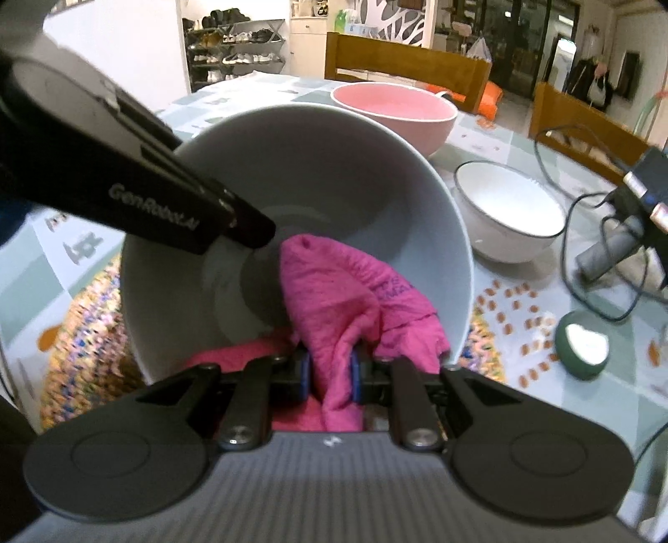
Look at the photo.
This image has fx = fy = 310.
Q1. Judging by depth only, is point x=169, y=194 nearer to the viewer than point x=302, y=124? Return a boolean.
A1. True

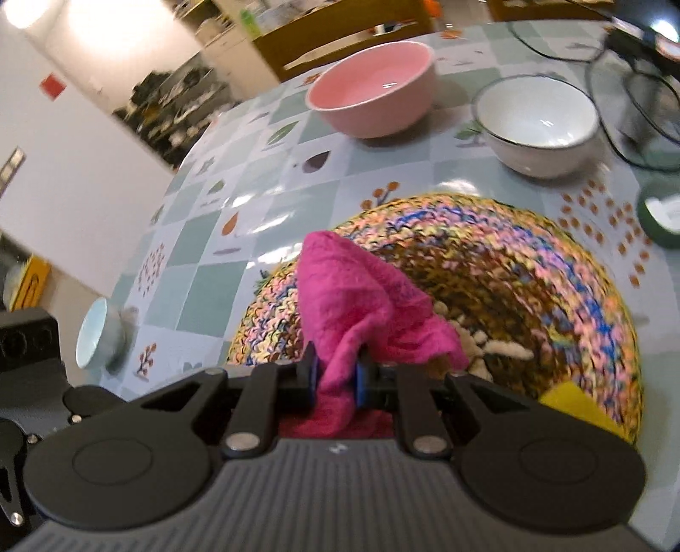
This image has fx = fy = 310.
Q2. Judging by depth only, is point x=176, y=35 nearer to the viewer than point x=89, y=270? Return a boolean.
A2. False

